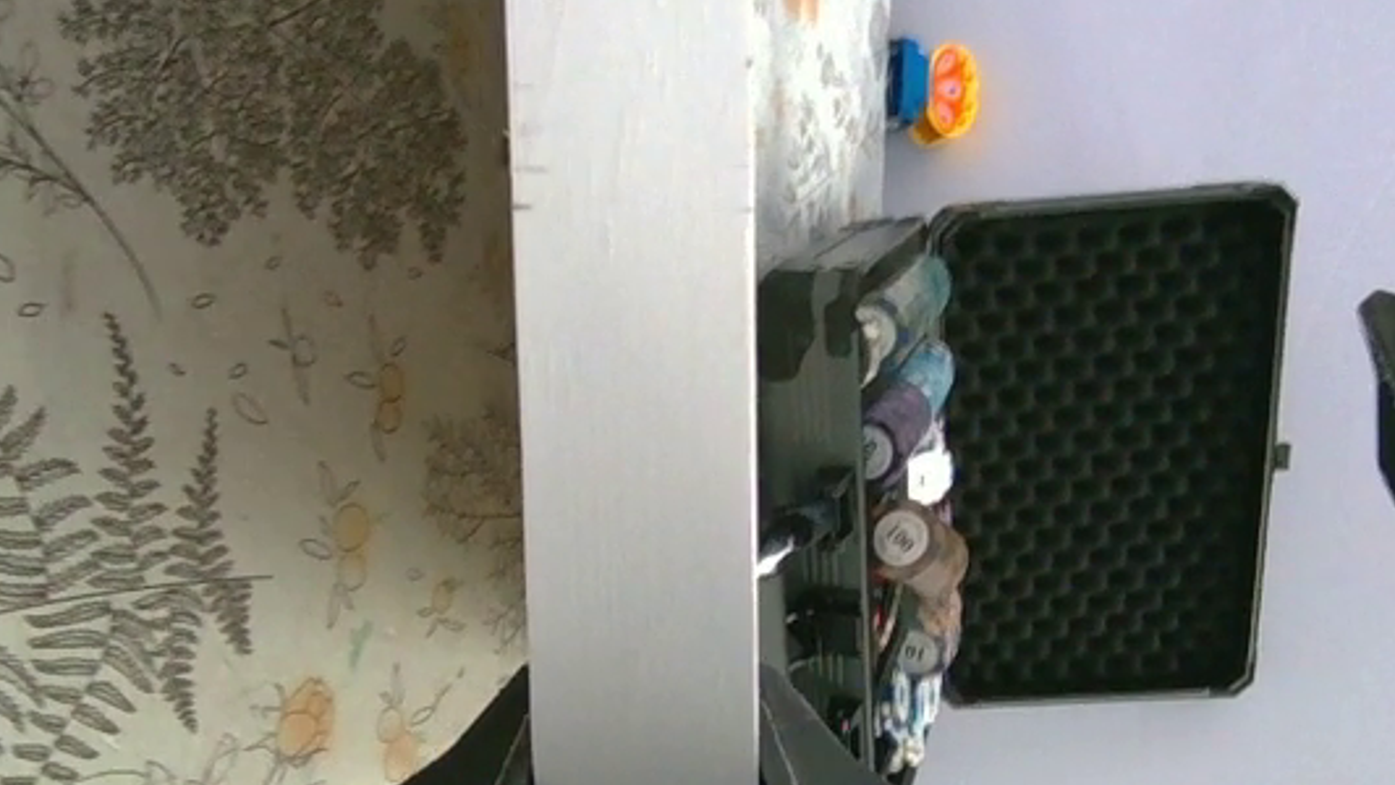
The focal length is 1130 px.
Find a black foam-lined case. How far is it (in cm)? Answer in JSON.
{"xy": [1111, 331], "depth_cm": 68.5}
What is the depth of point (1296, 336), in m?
0.763
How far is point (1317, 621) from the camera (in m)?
0.770
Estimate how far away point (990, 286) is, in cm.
68.5
